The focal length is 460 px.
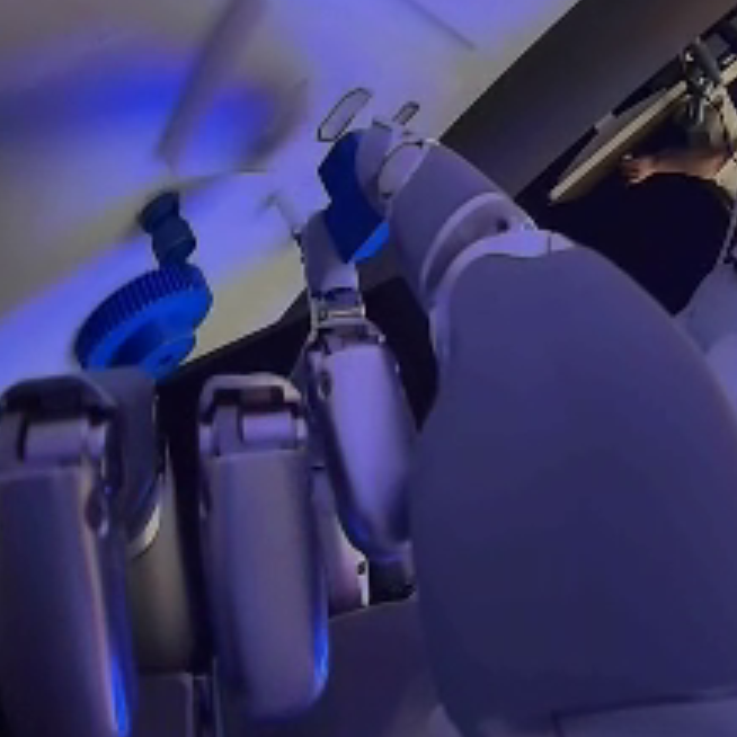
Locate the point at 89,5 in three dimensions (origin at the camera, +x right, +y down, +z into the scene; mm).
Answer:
(-56, -54, 69)

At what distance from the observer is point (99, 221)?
125mm

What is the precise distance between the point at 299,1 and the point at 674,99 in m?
1.60

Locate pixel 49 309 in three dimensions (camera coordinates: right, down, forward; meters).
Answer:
(-0.112, -0.014, 0.140)

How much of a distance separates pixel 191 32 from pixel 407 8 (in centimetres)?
6.6

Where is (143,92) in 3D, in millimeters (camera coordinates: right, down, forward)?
(-56, -52, 97)

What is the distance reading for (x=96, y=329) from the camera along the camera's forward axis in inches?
6.48

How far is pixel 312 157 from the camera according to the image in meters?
0.16

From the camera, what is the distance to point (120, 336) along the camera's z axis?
6.63 inches

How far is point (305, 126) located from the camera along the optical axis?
143mm

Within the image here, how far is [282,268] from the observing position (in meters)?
0.27

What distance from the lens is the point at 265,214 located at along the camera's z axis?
19.6cm

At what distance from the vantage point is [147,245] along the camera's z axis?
154 millimetres

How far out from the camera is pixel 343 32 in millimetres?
114

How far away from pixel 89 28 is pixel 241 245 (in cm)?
13.4

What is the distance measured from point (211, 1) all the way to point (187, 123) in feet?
0.10
